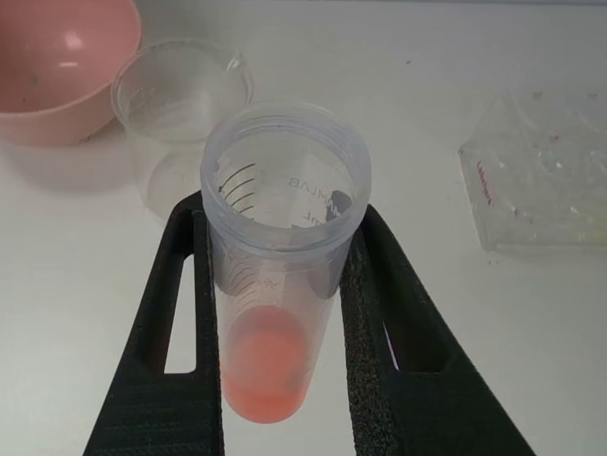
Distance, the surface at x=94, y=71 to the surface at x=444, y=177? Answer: About 289 mm
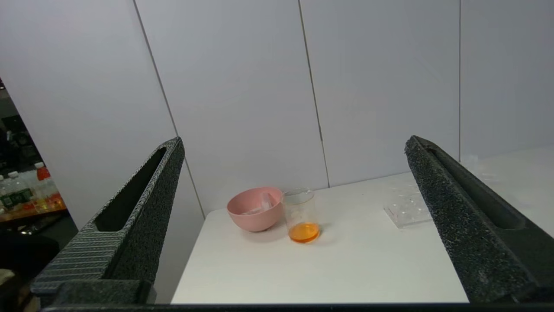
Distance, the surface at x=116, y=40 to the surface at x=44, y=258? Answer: About 778 mm
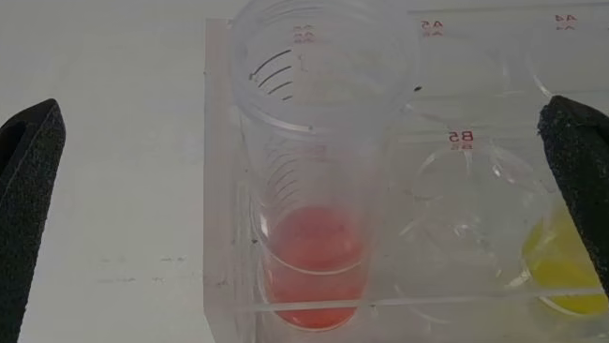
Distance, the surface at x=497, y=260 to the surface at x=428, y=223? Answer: About 25 mm
